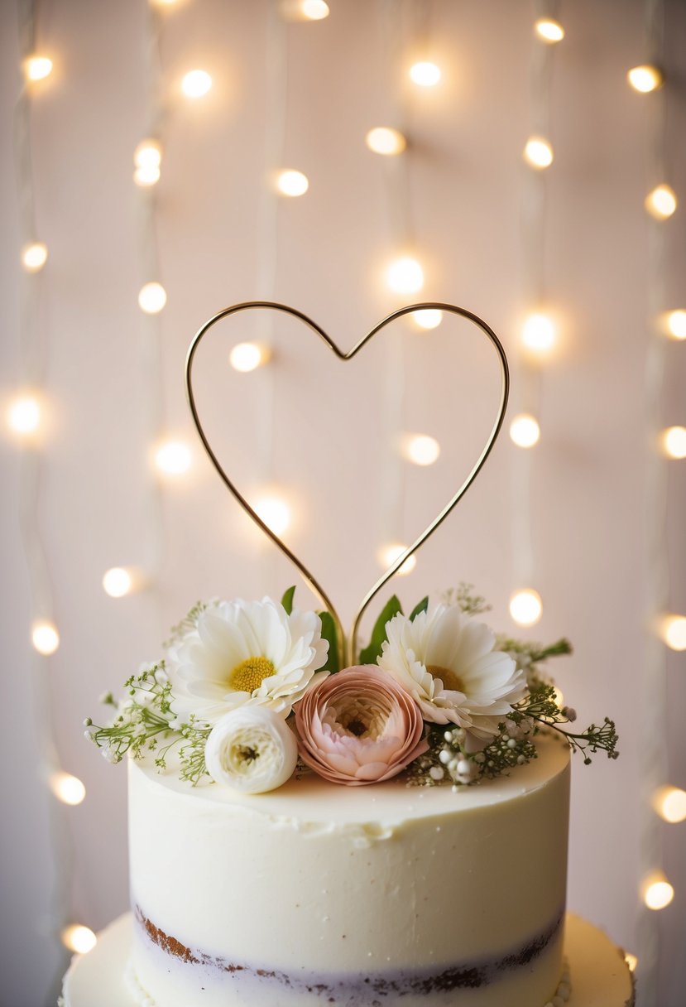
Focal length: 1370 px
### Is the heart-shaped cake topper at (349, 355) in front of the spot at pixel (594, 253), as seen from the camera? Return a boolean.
True

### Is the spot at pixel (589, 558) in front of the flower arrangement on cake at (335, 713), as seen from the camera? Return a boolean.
False

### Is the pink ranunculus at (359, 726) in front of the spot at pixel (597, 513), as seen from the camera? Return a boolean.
True

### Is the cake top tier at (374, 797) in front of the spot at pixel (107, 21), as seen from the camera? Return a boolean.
True

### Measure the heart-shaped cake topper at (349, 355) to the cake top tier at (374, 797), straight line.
My estimate is 15.7 cm.

